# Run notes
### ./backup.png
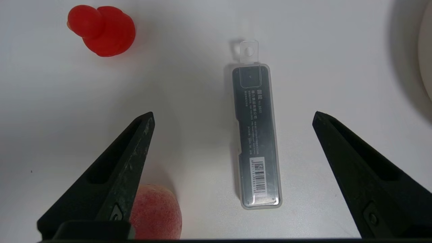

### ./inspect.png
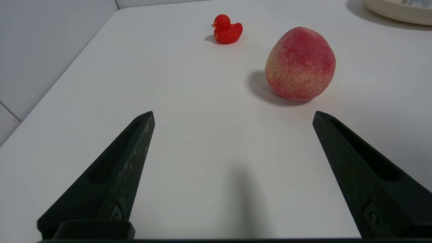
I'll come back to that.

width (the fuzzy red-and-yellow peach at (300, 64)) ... 7.2 cm
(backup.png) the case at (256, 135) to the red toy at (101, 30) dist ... 16.6 cm
